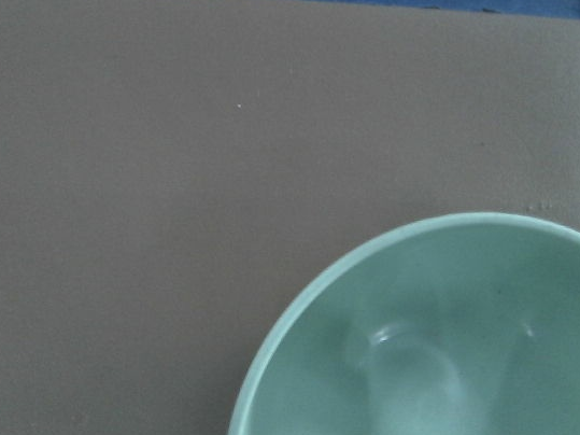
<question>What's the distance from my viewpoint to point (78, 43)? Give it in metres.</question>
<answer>0.185 metres</answer>
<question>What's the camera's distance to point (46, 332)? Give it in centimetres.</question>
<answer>17.6 centimetres</answer>
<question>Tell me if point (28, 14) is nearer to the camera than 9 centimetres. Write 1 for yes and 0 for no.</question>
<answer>0</answer>
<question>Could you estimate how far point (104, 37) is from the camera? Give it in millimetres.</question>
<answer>186 millimetres</answer>
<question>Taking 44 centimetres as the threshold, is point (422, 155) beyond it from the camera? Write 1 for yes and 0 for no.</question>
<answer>0</answer>
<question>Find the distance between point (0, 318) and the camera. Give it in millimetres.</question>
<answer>175 millimetres</answer>
